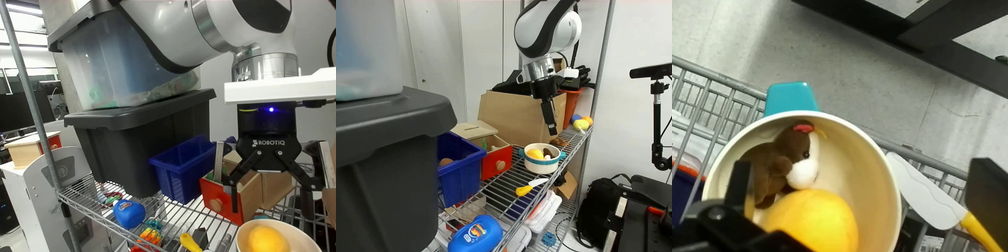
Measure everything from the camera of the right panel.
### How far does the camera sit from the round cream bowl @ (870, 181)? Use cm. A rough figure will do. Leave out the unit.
27

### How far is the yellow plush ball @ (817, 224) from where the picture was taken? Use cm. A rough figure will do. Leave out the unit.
24

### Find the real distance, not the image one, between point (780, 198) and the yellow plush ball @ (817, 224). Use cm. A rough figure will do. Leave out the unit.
4

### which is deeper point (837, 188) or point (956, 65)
point (956, 65)

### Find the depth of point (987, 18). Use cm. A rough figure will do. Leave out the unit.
70

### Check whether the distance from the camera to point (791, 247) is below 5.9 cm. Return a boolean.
false

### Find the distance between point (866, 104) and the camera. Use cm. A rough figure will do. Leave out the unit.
105

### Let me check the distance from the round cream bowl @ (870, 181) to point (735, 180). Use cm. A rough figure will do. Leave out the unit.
14

